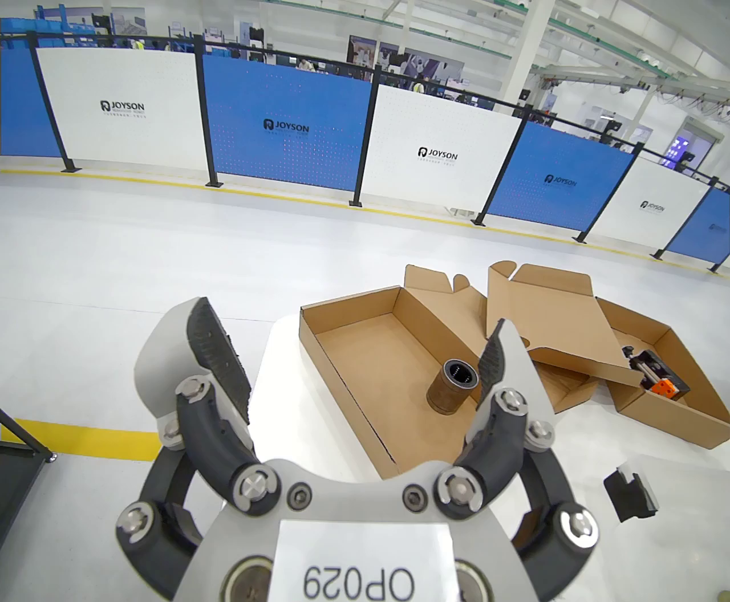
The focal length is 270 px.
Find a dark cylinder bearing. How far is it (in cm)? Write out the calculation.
Position in the image: (457, 379)
Endpoints: (433, 408), (468, 365)
Span in the image = sqrt((468 - 433)**2 + (408 - 365)**2) = 55 px
Actual span ~ 8.3 cm
Depth = focal length * actual span / span in the image = 270 * 8.3 / 55 = 40.7 cm
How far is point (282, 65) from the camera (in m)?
2.141
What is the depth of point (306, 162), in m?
2.498
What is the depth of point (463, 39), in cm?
698.4
